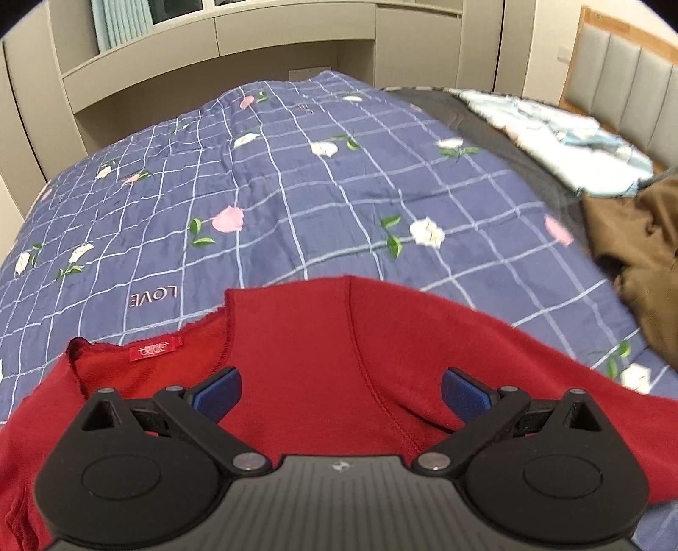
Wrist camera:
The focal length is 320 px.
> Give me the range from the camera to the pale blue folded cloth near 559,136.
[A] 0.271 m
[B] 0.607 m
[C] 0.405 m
B
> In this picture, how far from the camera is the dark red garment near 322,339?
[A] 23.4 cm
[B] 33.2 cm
A
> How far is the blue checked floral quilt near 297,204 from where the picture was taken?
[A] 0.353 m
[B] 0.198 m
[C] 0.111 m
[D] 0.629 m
A
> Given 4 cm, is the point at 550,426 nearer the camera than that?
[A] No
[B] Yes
A
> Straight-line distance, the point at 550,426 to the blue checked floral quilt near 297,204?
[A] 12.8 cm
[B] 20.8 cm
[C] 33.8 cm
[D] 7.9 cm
C
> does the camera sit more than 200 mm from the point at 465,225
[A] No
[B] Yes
B
